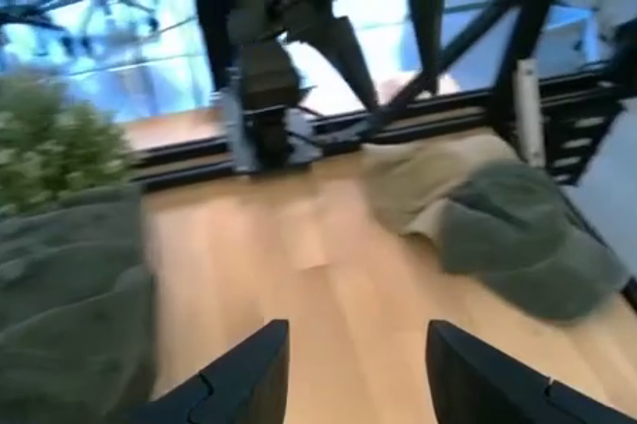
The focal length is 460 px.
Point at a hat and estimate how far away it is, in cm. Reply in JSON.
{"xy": [509, 239], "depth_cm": 51.7}
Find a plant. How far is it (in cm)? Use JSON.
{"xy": [37, 147], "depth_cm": 43.9}
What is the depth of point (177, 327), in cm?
52.8
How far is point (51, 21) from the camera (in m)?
2.318
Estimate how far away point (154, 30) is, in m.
2.395
